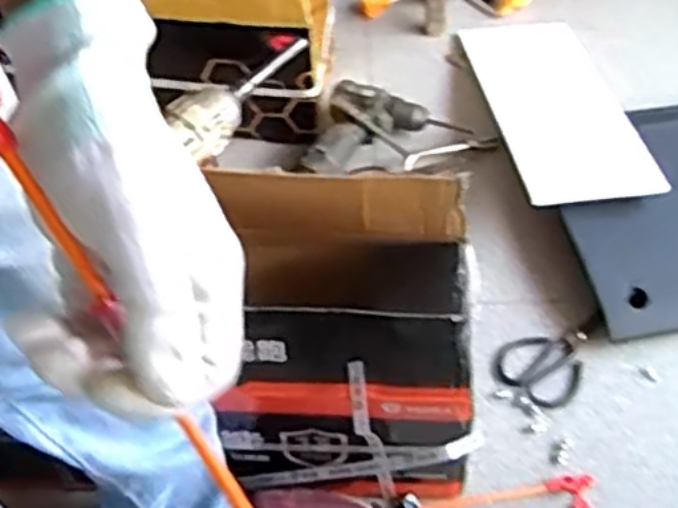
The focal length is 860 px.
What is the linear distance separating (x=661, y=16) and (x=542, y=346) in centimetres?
77.7

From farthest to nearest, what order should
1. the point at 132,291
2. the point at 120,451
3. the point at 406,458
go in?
1. the point at 406,458
2. the point at 120,451
3. the point at 132,291

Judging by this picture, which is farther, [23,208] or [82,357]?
[23,208]

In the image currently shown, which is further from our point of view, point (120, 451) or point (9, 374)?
point (120, 451)

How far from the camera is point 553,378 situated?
0.972 metres

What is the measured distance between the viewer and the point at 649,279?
3.270ft

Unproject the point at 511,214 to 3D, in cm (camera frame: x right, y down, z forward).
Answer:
(22.7, -5.2, 111.1)

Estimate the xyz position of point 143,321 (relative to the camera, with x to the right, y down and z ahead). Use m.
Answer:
(-0.059, 0.021, 0.271)

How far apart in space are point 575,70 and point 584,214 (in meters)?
0.298

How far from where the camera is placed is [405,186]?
79.5 cm

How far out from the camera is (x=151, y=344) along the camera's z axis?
0.889 feet

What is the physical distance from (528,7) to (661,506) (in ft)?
3.005

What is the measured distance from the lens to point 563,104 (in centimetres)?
120.0

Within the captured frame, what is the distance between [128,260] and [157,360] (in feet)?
0.104

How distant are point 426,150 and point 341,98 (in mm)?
141

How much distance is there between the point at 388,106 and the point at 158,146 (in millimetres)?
951

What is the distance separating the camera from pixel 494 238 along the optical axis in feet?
3.570

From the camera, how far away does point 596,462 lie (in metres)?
0.904

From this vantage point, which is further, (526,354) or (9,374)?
(526,354)

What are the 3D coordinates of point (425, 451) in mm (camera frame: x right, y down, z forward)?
(77, 176, 759)

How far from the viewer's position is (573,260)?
1.040 m

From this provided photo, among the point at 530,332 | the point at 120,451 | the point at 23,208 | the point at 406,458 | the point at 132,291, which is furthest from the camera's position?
the point at 530,332

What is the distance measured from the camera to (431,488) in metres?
0.868
